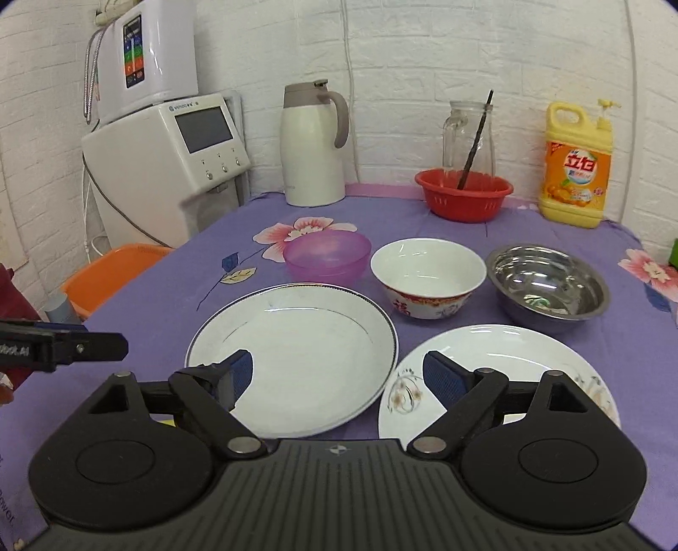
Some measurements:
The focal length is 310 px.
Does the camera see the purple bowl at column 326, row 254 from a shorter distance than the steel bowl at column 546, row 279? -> no
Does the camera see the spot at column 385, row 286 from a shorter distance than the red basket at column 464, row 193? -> yes
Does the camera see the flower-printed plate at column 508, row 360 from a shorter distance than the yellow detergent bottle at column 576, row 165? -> yes
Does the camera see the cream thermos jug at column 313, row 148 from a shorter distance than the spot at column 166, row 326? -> no
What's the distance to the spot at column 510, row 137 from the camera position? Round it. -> The spot at column 510, row 137 appears at a camera distance of 54 cm.
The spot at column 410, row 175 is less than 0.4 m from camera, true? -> no
